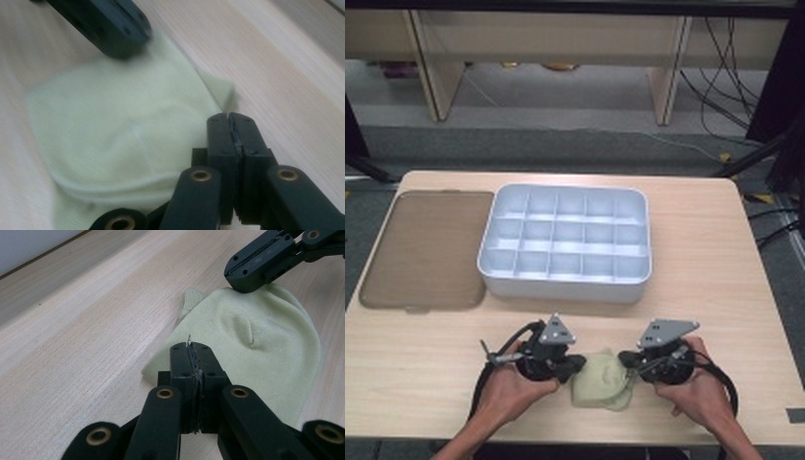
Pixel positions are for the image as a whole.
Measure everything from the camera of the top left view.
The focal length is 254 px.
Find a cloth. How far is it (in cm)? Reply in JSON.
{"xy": [115, 121], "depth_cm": 13.1}
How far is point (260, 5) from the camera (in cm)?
17.2
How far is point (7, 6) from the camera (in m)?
0.175
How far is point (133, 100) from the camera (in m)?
0.138
